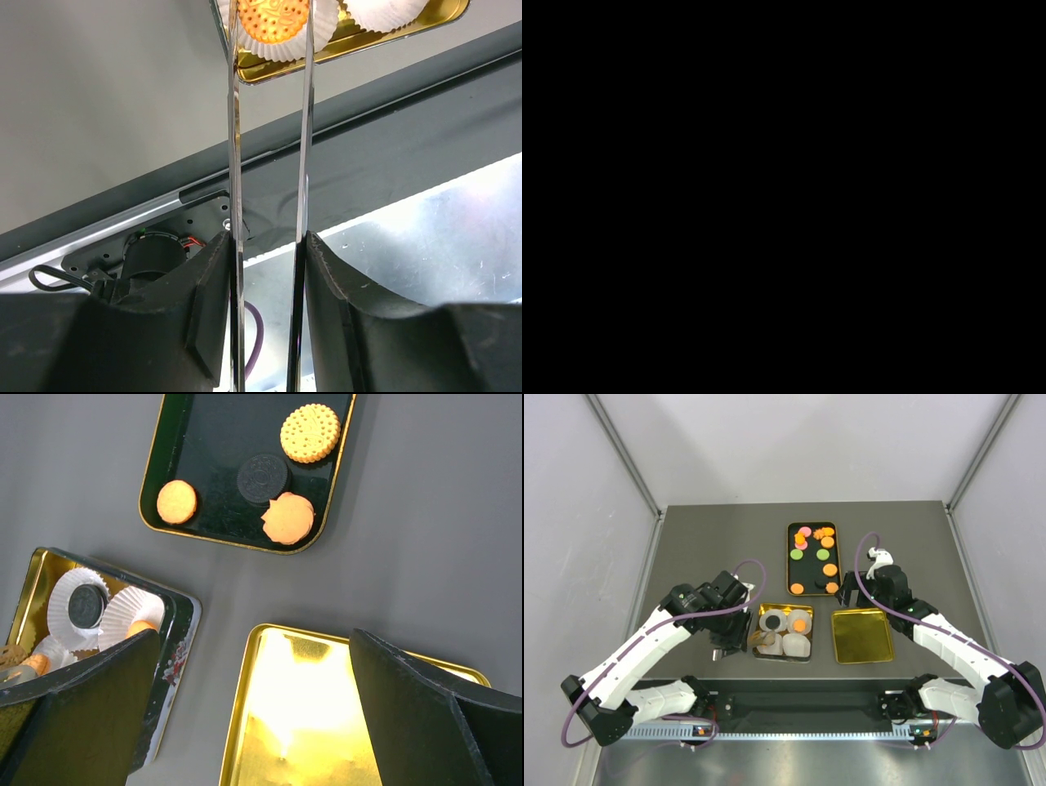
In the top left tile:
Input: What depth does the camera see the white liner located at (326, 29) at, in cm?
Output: 24 cm.
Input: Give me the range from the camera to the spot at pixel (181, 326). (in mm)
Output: It's roughly 61 mm from the lens.
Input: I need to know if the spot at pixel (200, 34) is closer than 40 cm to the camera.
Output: yes
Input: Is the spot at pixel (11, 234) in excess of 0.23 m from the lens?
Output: yes
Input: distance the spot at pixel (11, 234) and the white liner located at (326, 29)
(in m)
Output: I get 0.36 m.
